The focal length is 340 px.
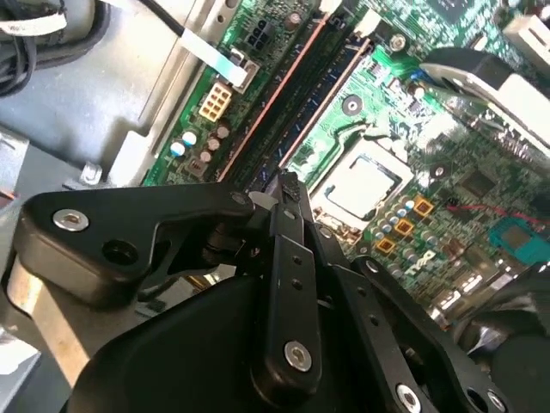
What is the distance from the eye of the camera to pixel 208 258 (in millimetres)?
107

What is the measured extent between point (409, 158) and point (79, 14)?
0.683ft

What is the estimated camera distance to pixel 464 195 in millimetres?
231

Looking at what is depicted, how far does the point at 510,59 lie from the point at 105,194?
0.709ft

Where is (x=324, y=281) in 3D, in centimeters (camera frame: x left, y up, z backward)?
(-1.5, -2.2, -10.0)

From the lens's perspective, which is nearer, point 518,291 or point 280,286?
point 280,286

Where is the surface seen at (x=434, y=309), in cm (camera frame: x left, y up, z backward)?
(-13.2, -8.5, -27.8)

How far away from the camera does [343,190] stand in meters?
0.22

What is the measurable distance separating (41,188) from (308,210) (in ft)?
0.50

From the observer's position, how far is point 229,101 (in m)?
0.18

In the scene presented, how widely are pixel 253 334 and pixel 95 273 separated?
1.30 inches

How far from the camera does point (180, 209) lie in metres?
0.09

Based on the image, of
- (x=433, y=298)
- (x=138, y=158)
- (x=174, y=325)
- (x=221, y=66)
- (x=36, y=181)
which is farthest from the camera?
(x=433, y=298)

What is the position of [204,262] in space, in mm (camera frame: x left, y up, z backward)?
(22, -18, -106)

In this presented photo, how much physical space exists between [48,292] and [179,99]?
0.523ft

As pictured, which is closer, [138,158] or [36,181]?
[36,181]

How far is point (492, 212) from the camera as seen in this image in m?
0.24

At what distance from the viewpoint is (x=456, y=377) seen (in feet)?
0.26

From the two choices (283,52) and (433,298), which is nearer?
(283,52)

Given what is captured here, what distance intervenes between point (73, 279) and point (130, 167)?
166 millimetres

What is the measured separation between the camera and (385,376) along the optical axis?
2.59 inches

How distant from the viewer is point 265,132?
0.20m

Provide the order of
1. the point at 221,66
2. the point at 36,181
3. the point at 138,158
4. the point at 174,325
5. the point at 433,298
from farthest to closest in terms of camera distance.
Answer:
the point at 433,298
the point at 138,158
the point at 36,181
the point at 221,66
the point at 174,325
